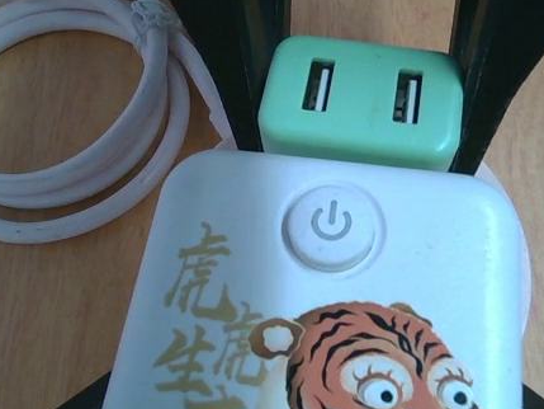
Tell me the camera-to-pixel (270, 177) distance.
76 mm
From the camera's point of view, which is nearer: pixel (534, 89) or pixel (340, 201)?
Pixel (340, 201)
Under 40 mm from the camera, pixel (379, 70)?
No
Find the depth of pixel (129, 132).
173 mm
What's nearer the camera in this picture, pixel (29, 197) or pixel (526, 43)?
Pixel (526, 43)
